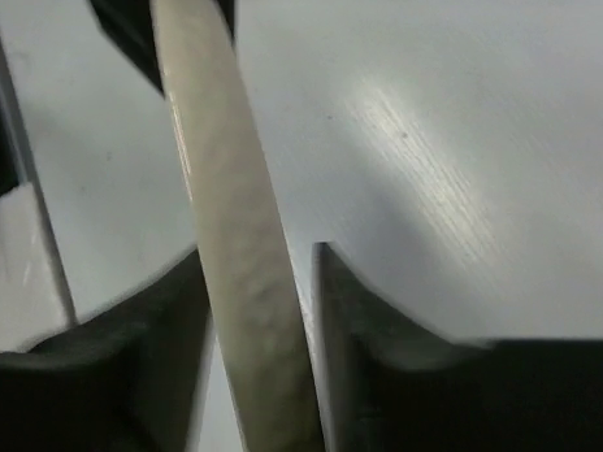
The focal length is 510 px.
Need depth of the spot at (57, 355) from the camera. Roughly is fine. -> about 3 inches
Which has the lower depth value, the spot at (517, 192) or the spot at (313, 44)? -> the spot at (517, 192)
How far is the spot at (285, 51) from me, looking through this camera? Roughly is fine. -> about 17 inches
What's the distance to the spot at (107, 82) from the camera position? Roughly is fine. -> about 20 inches
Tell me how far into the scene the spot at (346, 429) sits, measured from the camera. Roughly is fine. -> about 3 inches
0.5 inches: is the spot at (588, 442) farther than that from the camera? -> yes
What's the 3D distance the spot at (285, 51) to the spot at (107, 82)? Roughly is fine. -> about 8 inches
